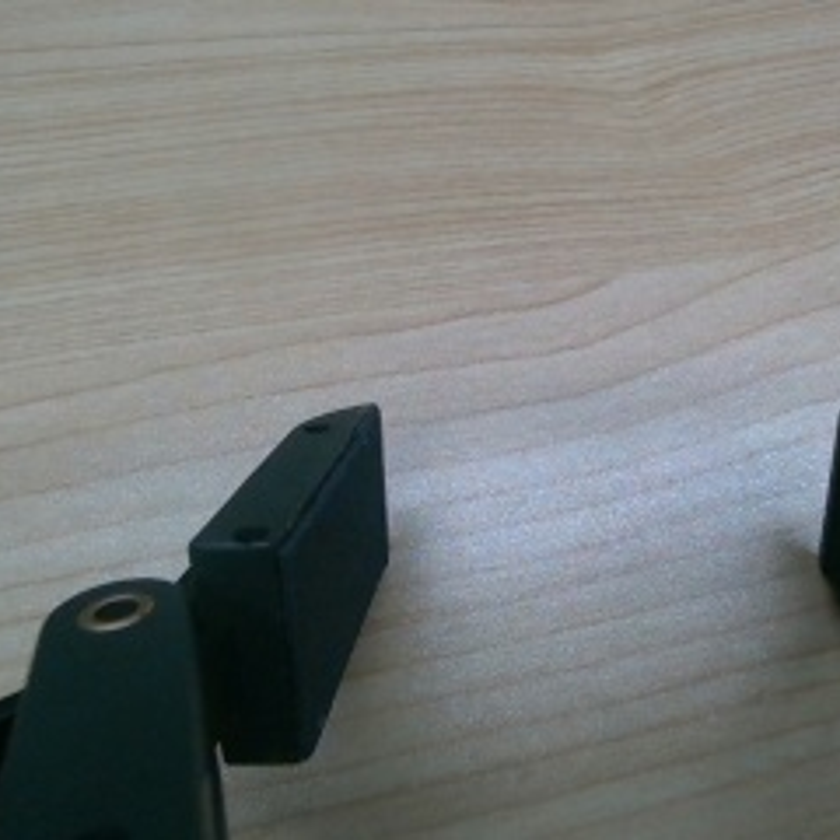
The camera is eleven centimetres above the tabletop.
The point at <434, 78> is zero centimetres above the tabletop.
